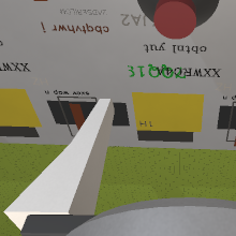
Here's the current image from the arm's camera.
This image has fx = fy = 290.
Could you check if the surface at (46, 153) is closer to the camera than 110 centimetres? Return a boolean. False
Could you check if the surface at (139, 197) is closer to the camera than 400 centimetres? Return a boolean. True
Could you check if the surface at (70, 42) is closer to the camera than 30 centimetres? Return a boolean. False
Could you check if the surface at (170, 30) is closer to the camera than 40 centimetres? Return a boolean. True
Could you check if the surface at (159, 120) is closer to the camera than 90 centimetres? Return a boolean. True
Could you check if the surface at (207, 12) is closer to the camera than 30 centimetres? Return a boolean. True
